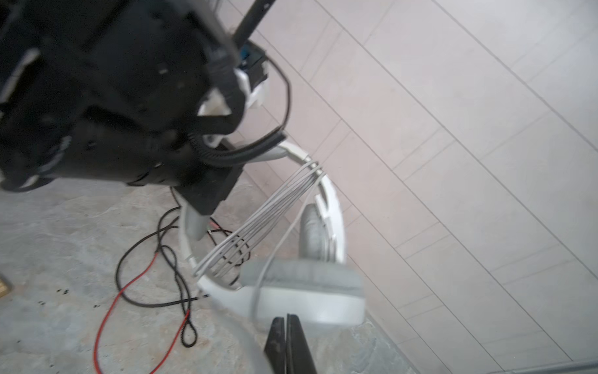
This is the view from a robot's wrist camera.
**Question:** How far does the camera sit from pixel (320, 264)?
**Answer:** approximately 181 millimeters

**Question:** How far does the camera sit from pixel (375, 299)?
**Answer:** approximately 688 millimeters

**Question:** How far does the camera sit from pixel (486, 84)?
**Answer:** approximately 454 millimeters

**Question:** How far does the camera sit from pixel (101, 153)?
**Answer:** approximately 120 millimeters

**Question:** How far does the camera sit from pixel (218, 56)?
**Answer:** approximately 111 millimeters

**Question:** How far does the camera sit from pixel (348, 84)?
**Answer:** approximately 559 millimeters

